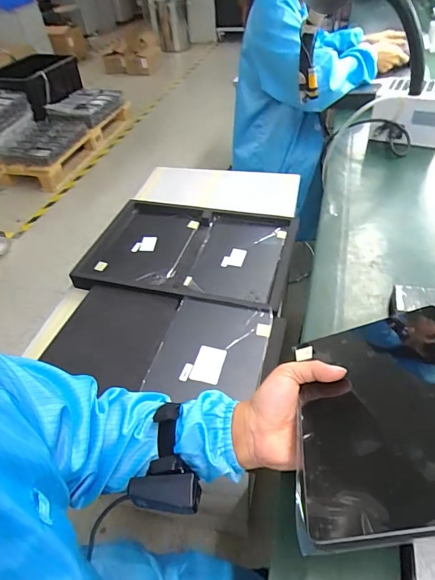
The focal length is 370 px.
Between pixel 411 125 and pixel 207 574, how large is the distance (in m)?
0.928

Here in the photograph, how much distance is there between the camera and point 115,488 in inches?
15.66

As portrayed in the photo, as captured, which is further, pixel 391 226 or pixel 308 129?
pixel 308 129

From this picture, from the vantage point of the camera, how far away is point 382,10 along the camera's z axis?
6.473ft

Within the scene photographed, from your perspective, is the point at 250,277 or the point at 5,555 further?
the point at 250,277

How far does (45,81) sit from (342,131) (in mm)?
1916

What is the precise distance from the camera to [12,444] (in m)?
0.258

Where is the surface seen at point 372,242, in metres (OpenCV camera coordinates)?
(0.262, -0.080, 0.623)

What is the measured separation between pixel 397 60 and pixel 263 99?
39.7 cm

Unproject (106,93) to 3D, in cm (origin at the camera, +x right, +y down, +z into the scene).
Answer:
(-67.6, -119.4, 224.9)

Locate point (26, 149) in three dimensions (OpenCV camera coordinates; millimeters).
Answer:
(-975, -717, 1882)

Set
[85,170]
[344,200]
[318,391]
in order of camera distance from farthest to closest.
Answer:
1. [85,170]
2. [344,200]
3. [318,391]

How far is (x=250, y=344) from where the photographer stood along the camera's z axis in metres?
0.599

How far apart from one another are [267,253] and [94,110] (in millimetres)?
1790

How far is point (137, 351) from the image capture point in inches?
24.35

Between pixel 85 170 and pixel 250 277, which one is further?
pixel 85 170

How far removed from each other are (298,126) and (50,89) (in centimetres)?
173.1

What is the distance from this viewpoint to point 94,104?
213.0cm

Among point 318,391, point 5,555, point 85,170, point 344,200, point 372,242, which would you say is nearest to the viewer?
point 5,555

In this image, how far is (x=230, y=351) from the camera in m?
0.589

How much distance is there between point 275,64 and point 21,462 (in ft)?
3.480

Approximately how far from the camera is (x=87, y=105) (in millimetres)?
2097

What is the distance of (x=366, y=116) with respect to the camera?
2.727ft
